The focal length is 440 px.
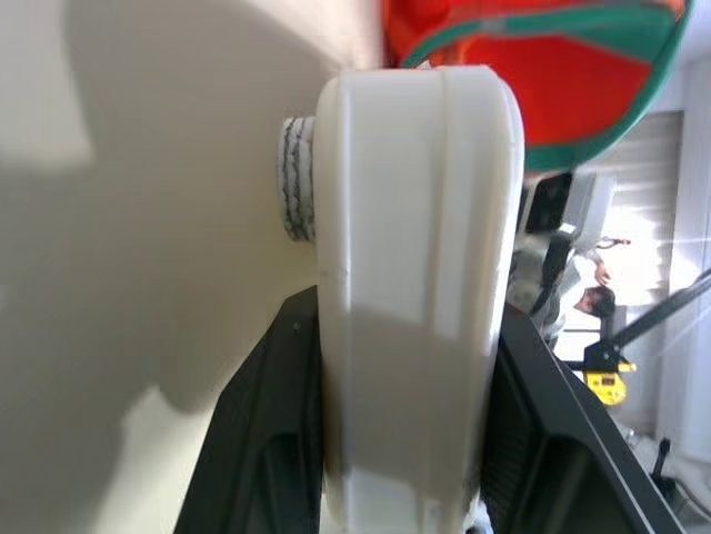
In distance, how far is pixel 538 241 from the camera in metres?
0.278

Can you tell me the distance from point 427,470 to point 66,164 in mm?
76

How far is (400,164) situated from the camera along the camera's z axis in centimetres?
5.9

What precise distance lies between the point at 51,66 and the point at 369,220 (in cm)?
5.7

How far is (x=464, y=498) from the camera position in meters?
0.068

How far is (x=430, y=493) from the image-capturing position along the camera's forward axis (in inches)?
2.68

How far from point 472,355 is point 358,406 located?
1.8cm

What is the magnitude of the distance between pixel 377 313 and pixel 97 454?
0.192ft

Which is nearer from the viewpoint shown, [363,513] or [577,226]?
[363,513]

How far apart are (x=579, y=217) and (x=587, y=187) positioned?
0.059 ft

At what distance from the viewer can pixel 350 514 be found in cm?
7.0

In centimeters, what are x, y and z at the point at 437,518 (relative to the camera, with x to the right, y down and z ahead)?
(1.3, 4.0, 7.0)

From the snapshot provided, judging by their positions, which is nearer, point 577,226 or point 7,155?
point 7,155

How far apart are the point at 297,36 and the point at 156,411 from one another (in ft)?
0.419

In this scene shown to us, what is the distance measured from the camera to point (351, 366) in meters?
0.063

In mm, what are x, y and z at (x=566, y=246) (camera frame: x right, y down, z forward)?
(128, -14, 265)

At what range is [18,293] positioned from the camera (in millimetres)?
65

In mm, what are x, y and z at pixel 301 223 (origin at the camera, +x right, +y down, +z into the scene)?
(-8, -7, 66)

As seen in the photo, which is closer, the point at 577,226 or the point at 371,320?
the point at 371,320

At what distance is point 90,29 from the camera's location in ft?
0.246

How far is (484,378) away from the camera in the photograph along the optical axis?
63 millimetres
